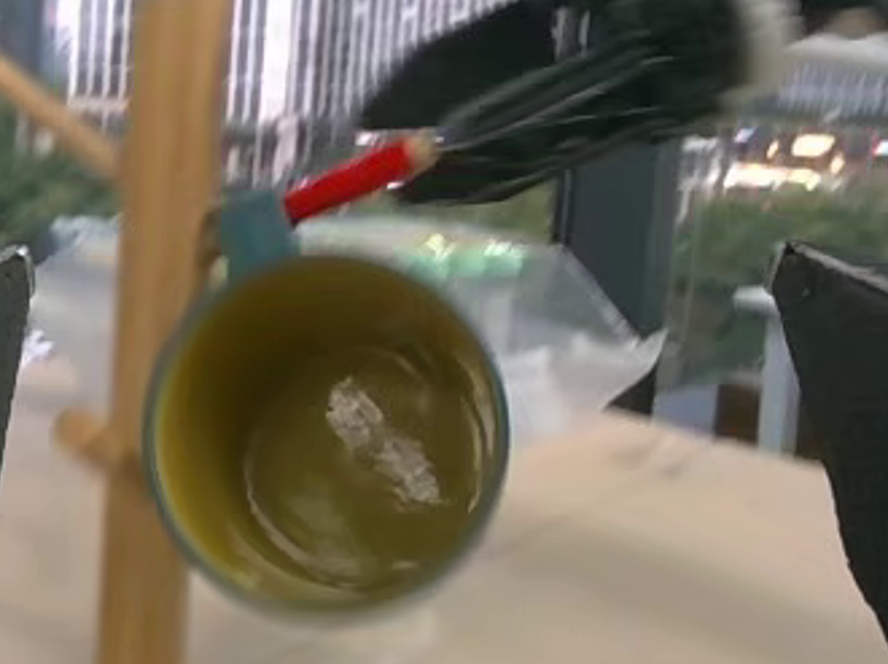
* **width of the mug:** 0.08 m
